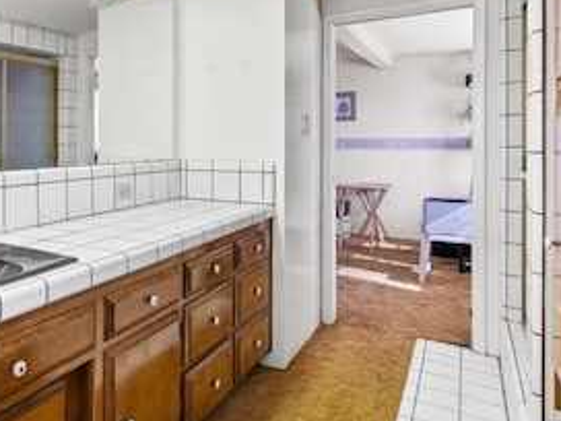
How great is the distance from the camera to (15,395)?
102 centimetres

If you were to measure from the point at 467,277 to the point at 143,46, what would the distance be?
358cm

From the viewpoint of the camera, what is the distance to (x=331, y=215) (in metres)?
3.37

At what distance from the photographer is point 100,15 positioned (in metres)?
1.88

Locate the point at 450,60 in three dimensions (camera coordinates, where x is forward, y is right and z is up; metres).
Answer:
(6.11, 1.75, 1.69)

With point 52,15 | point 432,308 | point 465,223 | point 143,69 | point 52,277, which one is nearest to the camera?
point 52,277

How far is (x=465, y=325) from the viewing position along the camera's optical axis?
143 inches

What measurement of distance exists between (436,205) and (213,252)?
3.30m

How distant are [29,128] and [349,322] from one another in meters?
2.49

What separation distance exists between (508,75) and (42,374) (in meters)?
2.65

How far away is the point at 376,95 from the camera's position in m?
6.35

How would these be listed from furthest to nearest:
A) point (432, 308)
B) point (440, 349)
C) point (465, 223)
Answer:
point (465, 223)
point (432, 308)
point (440, 349)

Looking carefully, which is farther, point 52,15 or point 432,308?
point 432,308

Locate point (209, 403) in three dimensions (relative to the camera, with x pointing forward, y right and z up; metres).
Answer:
(2.01, -0.30, -0.74)

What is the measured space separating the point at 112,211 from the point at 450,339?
2.21m

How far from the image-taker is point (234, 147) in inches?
101

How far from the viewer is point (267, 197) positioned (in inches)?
101

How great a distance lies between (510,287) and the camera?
9.26 feet

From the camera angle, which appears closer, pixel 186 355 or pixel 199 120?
pixel 186 355

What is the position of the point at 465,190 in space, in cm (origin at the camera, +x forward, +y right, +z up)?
(625, 185, 27)

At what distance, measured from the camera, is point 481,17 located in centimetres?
297

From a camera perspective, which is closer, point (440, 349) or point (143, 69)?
point (143, 69)

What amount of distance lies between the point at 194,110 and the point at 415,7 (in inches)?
55.3
